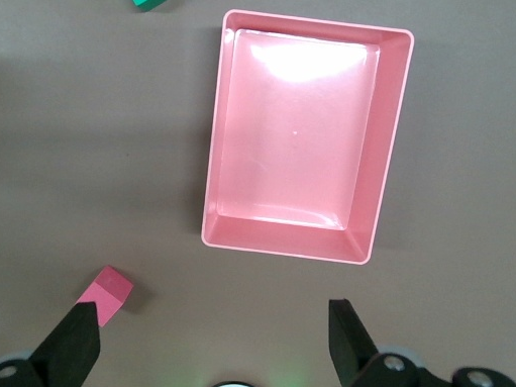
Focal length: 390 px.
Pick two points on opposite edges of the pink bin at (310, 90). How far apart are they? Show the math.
Actual size: about 32.5 cm
Opposite edges: (291, 255), (320, 20)
Size in the image = sqrt((320 - 291)^2 + (255 - 20)^2) = 237 px
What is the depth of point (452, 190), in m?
0.626
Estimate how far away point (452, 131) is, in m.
0.605
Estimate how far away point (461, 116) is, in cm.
59.8
